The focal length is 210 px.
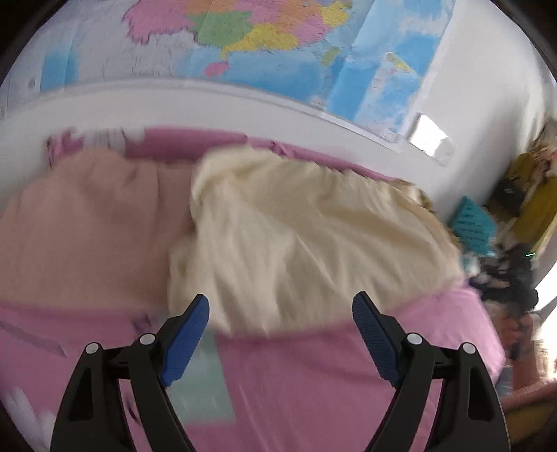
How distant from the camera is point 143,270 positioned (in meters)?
0.157

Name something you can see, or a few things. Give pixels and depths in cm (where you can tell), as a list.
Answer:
- cream garment (296, 236)
- pink bedsheet (313, 382): 17.9 cm
- map (243, 41)
- peach-coloured cloth (87, 226)
- teal crate (473, 226)

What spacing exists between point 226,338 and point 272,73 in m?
0.380

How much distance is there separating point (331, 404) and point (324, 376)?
34 mm

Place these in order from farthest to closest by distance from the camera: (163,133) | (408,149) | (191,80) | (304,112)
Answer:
(408,149)
(304,112)
(163,133)
(191,80)

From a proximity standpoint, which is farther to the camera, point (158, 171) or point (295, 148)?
point (295, 148)

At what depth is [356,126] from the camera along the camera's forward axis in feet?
1.253

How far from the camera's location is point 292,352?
7.78 inches

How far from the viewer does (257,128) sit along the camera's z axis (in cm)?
34.6

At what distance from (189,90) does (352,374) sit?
1.488 feet

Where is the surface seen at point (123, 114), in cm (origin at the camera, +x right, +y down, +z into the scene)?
(-26.3, -20.7, 24.1)

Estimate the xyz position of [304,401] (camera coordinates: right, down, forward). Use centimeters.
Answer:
(2.3, 15.8, 16.2)

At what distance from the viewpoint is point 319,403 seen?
0.163 metres

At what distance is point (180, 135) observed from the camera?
0.304 meters

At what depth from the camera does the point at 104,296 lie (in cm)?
14.3

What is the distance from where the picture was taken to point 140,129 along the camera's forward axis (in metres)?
0.272

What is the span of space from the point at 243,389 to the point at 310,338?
91 millimetres

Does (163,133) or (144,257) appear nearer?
(144,257)
